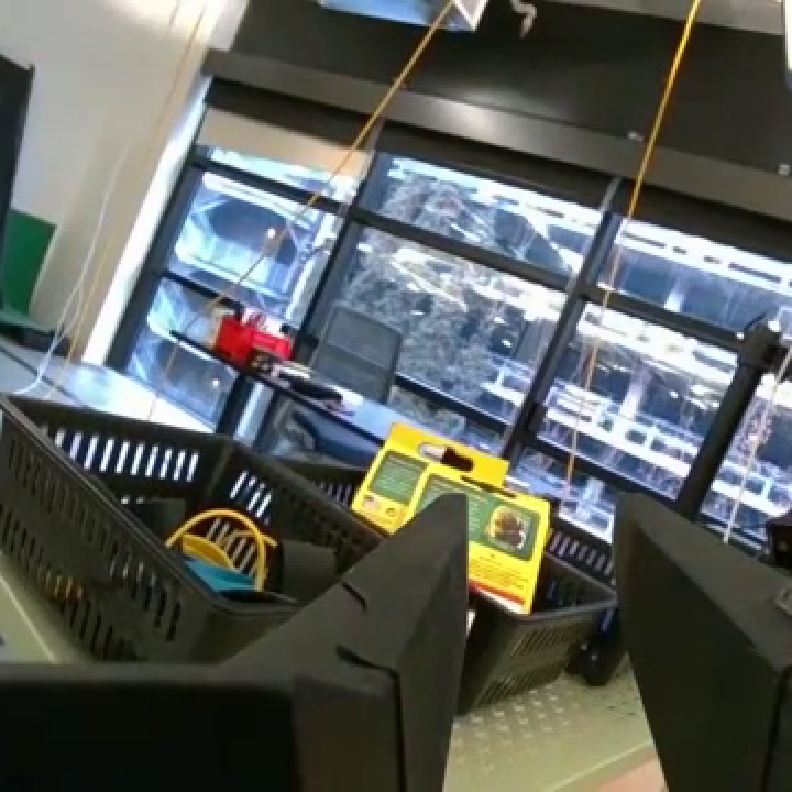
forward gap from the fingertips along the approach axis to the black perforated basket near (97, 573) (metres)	0.089
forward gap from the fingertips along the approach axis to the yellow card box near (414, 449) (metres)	0.266
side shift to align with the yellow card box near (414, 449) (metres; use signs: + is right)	-0.043
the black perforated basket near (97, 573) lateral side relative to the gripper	left
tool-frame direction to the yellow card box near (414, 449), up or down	down
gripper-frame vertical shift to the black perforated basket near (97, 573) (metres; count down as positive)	+0.068
